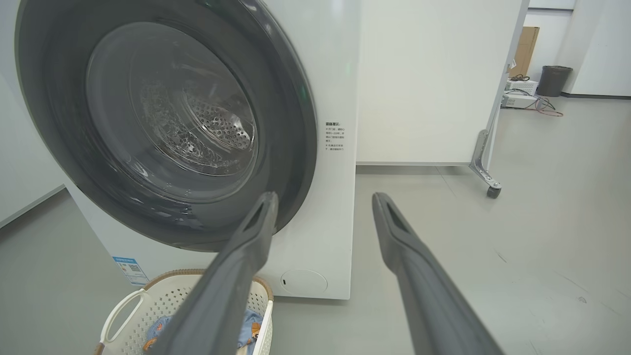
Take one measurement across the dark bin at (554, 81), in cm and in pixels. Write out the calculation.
Physical span ≈ 21.8 cm
Edges: (541, 77), (564, 84)
Span in the image = √((564 - 541)² + (84 - 77)²) = 24 px
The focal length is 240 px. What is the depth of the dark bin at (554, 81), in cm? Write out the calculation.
Depth = focal length × physical span / span in the image = 240 × 21.8 / 24 = 218.0 cm
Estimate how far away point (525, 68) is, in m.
2.436
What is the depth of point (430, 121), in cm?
98.8
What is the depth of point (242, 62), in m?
0.312
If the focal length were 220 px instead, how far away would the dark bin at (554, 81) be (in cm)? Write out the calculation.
Depth = focal length × physical span / span in the image = 220 × 21.8 / 24 = 199.8 cm
